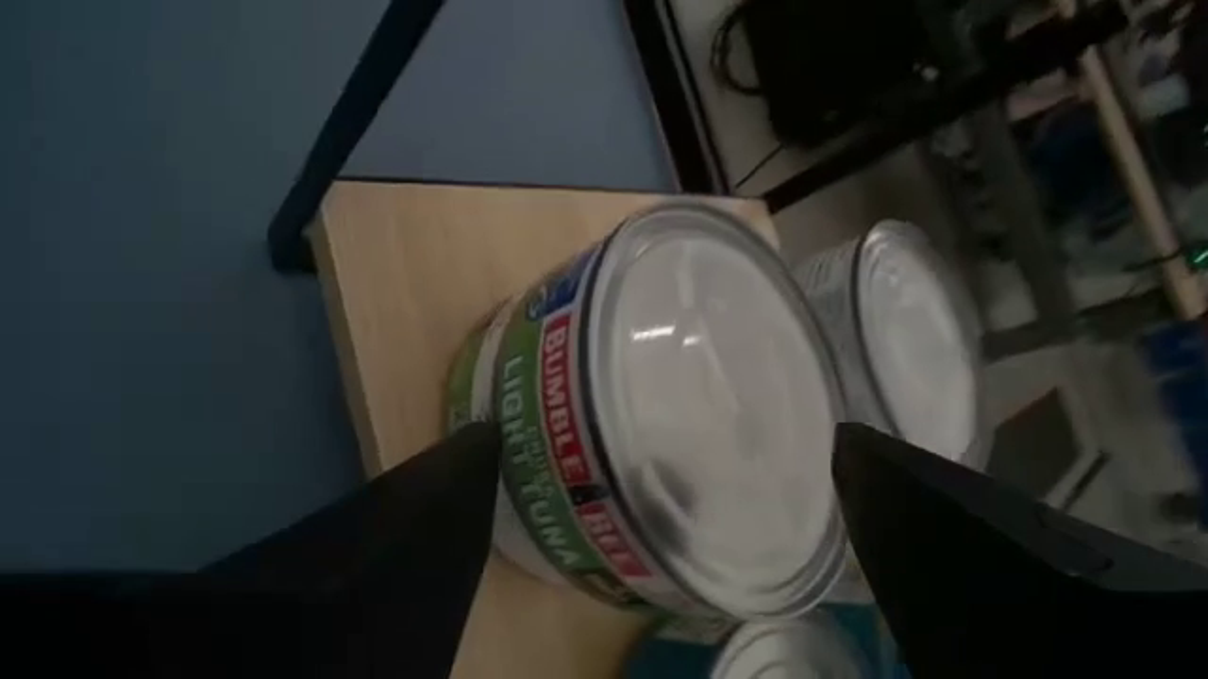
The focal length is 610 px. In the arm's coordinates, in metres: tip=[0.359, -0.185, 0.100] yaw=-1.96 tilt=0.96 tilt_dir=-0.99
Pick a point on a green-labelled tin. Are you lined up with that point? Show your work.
Green-labelled tin: at (663, 425)
Where the gripper would land, going straight down: (666, 450)
Error right in the image ≈ -0.001 m
Error up in the image ≈ 0.005 m
Image right, in the arm's axes = (cos(yaw), sin(yaw)) = (cos(-1.96), sin(-1.96)) = (-0.379, -0.925)
Image up, in the arm's axes = (-sin(yaw), cos(yaw)) = (0.925, -0.379)
Move = error right · image right + error up · image up = -0.001 · (-0.379, -0.925) + 0.005 · (0.925, -0.379) = (0.005, -0.001) m
Target = tip + move = (0.359, -0.185) + (0.005, -0.001) = (0.364, -0.186) m
Distance to move = √(0.005² + (-0.001)²) = 0.005 m
Lined up (within 0.02 m)? 0.005 < 0.02, so yes
